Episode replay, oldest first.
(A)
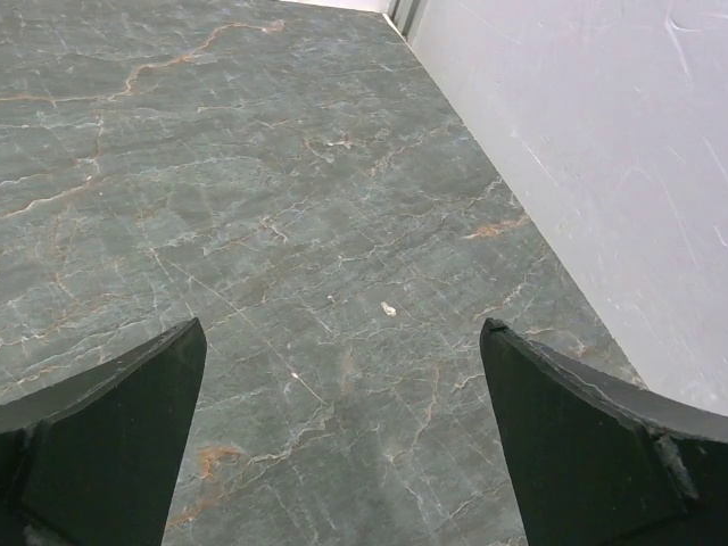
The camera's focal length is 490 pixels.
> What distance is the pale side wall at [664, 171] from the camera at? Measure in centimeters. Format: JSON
{"result_cm": 33}
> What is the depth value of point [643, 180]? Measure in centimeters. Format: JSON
{"result_cm": 34}
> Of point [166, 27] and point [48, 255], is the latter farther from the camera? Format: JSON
{"result": false}
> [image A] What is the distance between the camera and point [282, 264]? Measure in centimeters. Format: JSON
{"result_cm": 28}
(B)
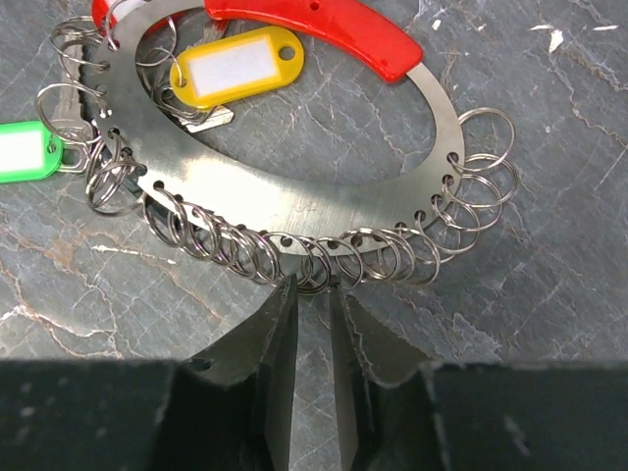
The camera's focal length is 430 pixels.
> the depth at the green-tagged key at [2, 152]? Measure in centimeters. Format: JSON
{"result_cm": 16}
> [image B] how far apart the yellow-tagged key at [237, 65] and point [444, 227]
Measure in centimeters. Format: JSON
{"result_cm": 9}
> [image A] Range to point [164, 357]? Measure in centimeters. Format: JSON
{"result_cm": 11}
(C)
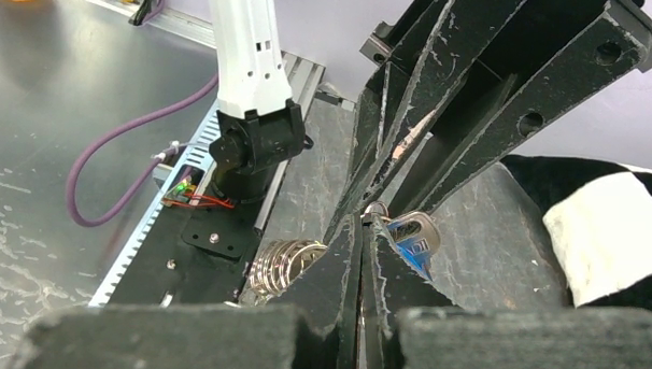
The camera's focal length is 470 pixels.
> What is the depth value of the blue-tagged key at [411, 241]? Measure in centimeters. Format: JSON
{"result_cm": 16}
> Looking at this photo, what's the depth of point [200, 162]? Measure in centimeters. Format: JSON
{"result_cm": 61}
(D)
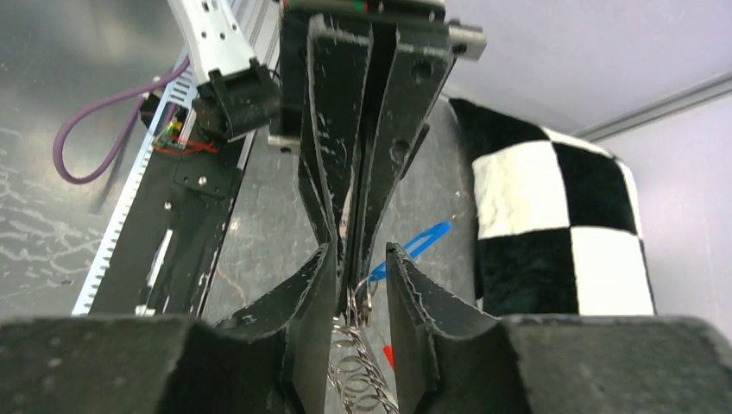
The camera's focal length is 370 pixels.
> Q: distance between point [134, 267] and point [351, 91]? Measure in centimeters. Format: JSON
{"result_cm": 42}
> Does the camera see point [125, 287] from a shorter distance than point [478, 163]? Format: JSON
{"result": true}
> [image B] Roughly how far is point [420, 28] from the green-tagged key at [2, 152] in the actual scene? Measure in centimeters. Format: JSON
{"result_cm": 16}
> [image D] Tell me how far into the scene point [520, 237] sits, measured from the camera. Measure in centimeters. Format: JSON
{"result_cm": 60}
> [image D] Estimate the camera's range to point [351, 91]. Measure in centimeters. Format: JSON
{"result_cm": 14}
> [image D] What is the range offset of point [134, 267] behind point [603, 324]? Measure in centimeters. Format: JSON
{"result_cm": 41}
